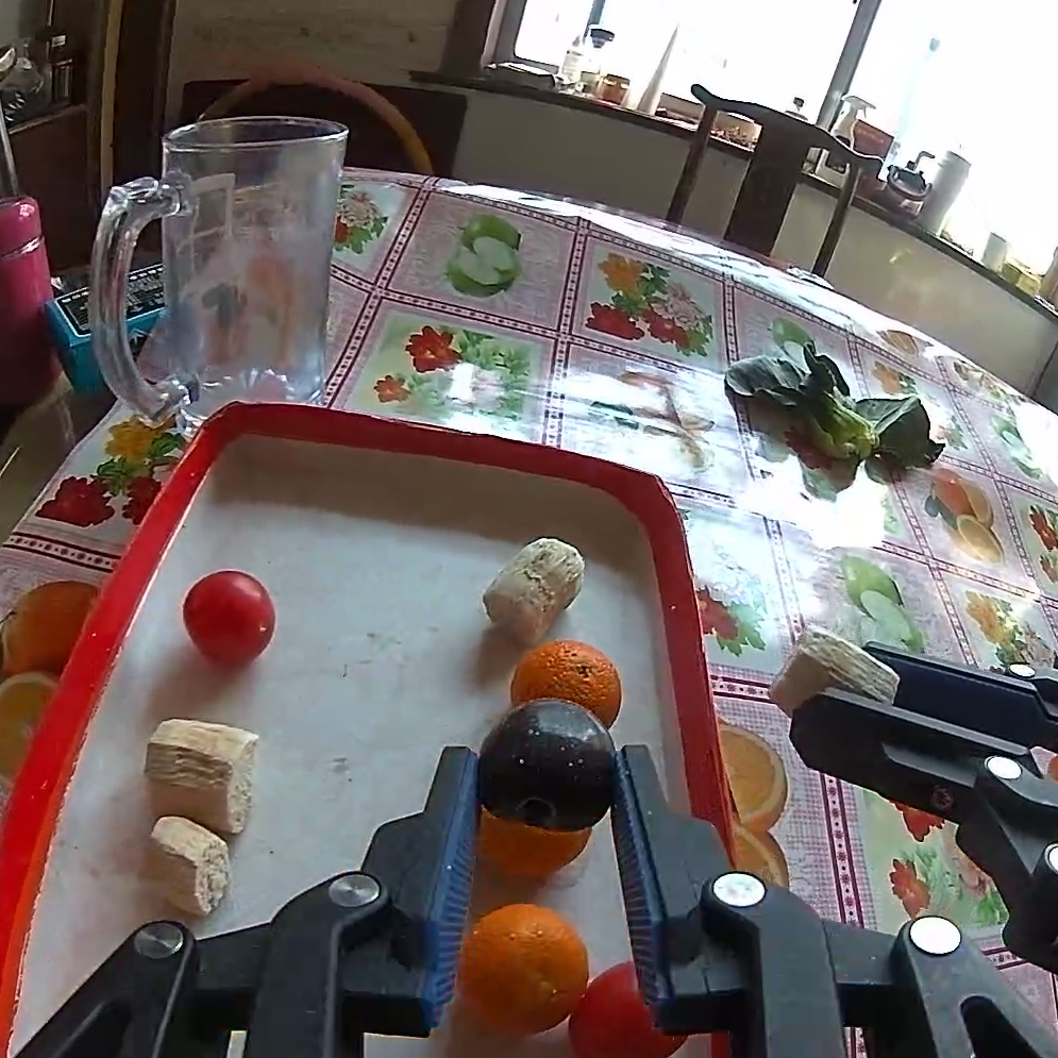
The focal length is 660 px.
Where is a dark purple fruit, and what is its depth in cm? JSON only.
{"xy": [549, 756], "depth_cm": 11.6}
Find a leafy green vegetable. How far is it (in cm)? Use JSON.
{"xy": [861, 430], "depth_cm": 38.2}
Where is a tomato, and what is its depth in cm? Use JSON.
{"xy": [230, 613], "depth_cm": 19.4}
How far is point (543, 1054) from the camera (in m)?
0.152
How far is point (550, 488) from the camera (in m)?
0.292
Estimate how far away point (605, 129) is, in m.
1.247
